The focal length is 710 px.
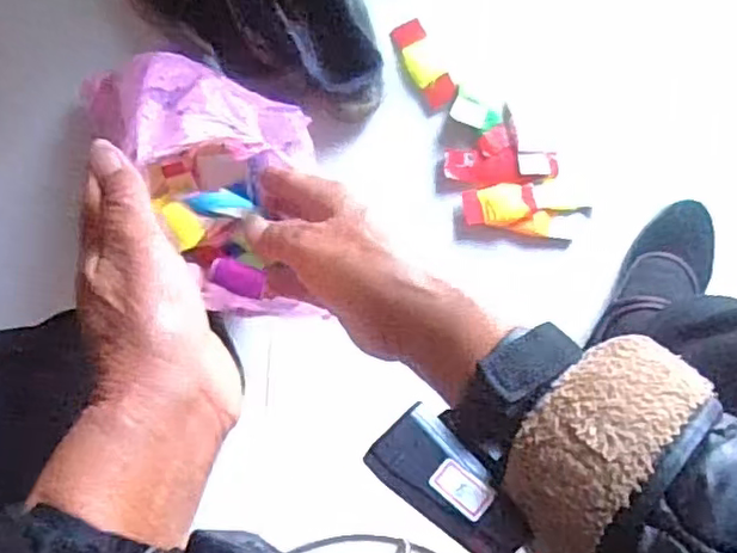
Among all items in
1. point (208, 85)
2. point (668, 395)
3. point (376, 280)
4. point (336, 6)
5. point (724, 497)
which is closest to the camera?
point (724, 497)

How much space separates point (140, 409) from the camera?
0.812 ft

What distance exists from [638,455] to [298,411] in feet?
1.479

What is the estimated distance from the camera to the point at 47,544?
0.217 m

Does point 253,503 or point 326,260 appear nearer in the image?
point 326,260

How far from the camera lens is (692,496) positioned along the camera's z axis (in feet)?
0.762

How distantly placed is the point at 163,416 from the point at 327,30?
0.428 m

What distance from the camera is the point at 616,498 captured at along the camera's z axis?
24.1cm

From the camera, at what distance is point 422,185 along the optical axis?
0.666 meters

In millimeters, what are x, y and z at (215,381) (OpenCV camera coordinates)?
(-59, 41, 276)

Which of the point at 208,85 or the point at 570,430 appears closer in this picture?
the point at 570,430

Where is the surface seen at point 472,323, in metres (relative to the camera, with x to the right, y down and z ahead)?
(0.043, 0.020, 0.294)

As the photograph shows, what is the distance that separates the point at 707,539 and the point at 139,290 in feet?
0.698

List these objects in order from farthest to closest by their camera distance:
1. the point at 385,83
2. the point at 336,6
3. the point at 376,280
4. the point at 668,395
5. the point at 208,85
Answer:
the point at 385,83
the point at 336,6
the point at 208,85
the point at 376,280
the point at 668,395

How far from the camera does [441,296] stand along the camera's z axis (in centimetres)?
30.0

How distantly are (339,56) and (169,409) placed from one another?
16.57 inches

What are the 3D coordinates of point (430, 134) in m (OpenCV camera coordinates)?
(0.058, -0.131, 0.662)

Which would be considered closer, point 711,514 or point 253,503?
point 711,514

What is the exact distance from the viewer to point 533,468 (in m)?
0.256

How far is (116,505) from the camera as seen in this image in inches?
9.31

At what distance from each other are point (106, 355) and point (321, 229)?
0.378ft

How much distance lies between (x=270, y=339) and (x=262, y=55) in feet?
0.813

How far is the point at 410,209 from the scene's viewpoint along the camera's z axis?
66.8cm
